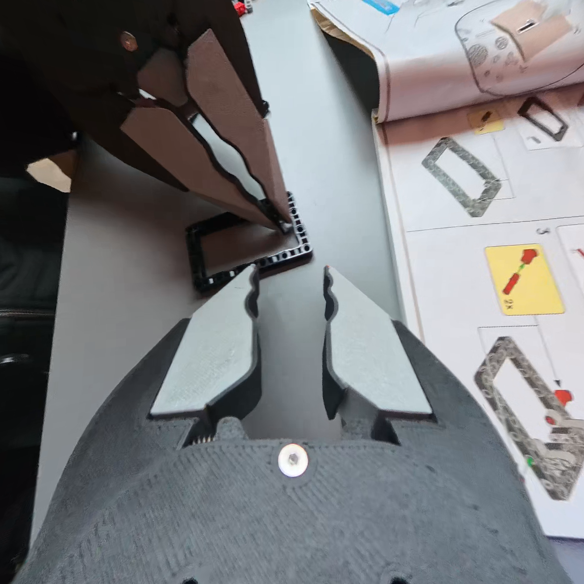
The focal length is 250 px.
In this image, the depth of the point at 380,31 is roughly 18.8 centimeters.
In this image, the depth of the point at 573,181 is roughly 15.3 centimeters.
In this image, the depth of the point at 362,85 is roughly 21.7 centimeters.
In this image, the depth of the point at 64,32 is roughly 10.0 centimeters.
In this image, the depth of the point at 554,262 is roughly 14.1 centimeters.
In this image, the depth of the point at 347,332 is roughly 8.8 centimeters.
